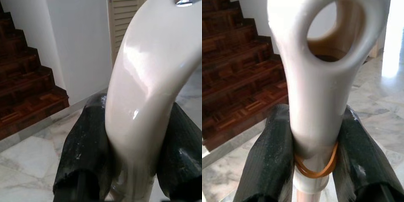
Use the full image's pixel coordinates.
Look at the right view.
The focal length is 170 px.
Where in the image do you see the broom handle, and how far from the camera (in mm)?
(315, 105), 58 mm

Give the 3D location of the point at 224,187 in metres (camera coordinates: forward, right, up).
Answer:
(0.927, -0.431, -0.472)

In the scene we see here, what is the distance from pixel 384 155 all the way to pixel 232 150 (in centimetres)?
123.7

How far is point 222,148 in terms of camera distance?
3.583 ft

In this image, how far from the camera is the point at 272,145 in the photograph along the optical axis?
6.1 cm

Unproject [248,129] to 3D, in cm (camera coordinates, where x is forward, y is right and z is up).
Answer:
(118.3, -37.9, -19.7)

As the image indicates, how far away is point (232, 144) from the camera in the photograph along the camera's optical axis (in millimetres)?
1129

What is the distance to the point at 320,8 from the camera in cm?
5.6

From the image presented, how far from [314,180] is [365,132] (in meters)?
0.04

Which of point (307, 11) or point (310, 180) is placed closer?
point (307, 11)

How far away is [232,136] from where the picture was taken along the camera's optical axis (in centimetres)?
111.8

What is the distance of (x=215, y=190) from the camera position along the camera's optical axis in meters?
0.92

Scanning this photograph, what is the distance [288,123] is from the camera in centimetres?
7.1

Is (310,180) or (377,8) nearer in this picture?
(377,8)

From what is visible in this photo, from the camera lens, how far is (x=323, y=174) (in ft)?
0.24

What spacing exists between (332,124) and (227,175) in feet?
3.65
